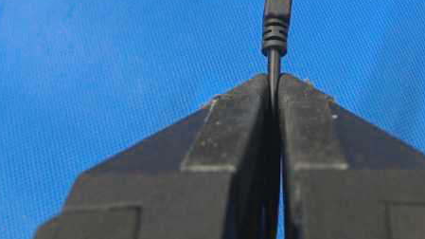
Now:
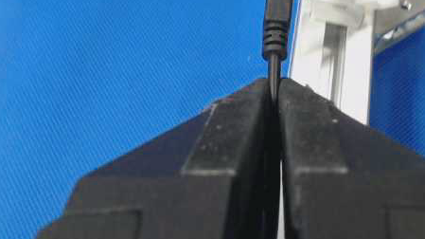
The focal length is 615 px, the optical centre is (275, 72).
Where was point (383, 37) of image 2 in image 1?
out of view
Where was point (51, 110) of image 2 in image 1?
[415, 48]
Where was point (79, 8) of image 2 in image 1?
out of view
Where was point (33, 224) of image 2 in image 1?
hidden
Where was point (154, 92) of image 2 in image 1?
out of view
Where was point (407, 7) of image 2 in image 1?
out of view
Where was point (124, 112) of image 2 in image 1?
out of view
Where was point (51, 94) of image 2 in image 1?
[414, 33]
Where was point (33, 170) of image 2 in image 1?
[400, 98]
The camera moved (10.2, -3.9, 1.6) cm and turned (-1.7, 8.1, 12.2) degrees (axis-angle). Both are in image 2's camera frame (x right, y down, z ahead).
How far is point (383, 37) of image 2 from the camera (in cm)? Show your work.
Same point in image 1: out of view, so can't triangulate
Estimated depth: about 23.9 cm
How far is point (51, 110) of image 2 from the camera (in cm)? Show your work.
Same point in image 1: (415, 48)
Lens distortion: small
Corrected for the turn = (415, 48) rotated by (1.7, -8.1, -12.2) degrees = (317, 11)
Shift in x = 317 - 51 = 266 px
Pixels from centre = 317 - 275 = 42 px
Depth = (focal length * move right - pixels from centre * move ahead) / shift = (615 * 10.2 - 42 * 1.6) / 266 = (6273 - 67.2) / 266 = 6205.8 / 266 = 23.3 cm
